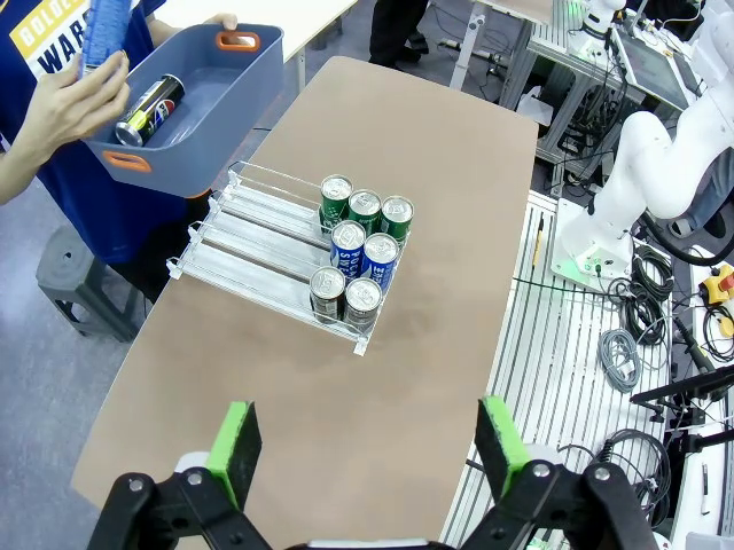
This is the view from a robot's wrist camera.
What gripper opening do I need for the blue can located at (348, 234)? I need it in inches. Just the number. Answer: 1.8
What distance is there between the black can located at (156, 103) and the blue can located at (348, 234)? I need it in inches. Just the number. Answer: 13.5
